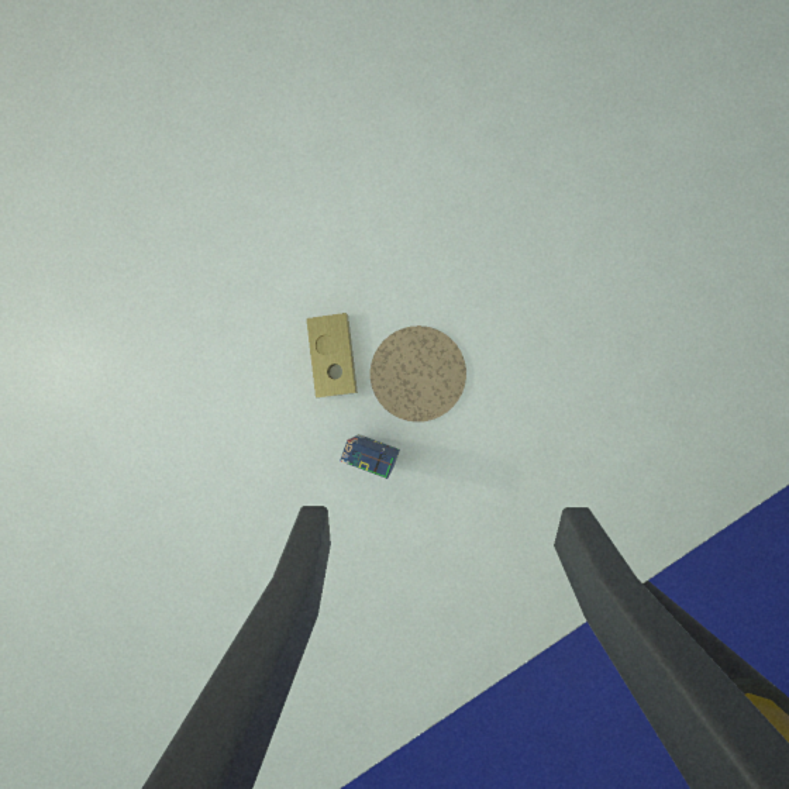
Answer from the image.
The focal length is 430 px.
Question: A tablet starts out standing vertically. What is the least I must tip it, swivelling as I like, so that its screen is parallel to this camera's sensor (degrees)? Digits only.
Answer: 85

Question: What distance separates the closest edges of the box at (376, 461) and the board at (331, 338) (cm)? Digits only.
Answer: 3.9

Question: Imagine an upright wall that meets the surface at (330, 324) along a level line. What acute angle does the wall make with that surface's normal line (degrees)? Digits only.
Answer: 0

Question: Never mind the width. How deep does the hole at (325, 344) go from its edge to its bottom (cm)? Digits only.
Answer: 0.4

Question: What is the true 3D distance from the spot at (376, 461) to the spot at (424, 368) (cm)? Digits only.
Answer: 10.2

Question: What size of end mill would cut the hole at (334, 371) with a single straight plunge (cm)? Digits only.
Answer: 1.4

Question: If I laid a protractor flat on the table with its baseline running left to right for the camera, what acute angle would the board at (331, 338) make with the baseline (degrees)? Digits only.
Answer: 83

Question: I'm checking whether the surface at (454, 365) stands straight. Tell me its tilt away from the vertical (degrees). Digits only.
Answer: 90

